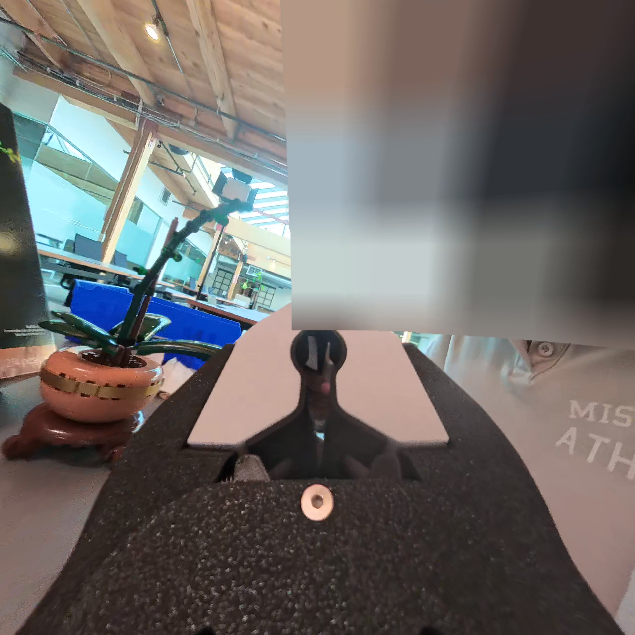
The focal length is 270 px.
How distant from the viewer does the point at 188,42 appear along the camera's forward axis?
3.043m

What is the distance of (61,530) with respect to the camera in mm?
147

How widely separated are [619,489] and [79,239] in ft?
14.063

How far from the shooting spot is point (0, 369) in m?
0.211

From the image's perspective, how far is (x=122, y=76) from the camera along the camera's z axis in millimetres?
3853

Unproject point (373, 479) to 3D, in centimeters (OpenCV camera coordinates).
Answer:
(1.1, 3.3, 5.5)

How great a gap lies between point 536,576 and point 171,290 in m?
4.609

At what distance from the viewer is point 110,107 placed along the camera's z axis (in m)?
3.934

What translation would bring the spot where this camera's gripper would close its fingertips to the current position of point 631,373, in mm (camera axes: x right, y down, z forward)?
(178, 41, 7)

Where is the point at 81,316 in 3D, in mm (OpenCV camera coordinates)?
(-400, -3, 451)

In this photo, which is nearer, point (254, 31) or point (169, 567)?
point (169, 567)

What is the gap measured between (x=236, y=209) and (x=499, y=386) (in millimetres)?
253

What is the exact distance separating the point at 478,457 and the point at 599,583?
15.5 cm

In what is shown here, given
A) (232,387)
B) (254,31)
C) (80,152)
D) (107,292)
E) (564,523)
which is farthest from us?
(80,152)

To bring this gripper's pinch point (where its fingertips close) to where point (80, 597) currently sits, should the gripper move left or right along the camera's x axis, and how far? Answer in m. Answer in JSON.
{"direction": "left", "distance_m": 0.036}

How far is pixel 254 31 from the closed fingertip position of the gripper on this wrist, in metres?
3.871

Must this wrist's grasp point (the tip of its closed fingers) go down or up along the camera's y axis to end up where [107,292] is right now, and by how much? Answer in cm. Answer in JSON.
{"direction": "up", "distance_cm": 3.4}

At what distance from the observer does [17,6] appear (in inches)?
122.09

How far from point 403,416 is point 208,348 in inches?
7.88

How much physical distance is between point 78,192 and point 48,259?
3531 mm

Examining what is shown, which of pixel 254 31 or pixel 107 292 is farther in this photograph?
pixel 254 31

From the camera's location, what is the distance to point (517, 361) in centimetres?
21.0

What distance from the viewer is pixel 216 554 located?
0.143 feet

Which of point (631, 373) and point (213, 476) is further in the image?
point (631, 373)

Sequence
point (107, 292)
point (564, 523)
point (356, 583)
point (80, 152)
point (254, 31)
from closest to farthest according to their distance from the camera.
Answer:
point (356, 583) → point (564, 523) → point (107, 292) → point (254, 31) → point (80, 152)

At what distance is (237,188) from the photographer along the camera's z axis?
2197 mm

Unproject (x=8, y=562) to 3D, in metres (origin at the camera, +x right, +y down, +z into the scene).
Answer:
(-0.146, 0.116, 0.126)
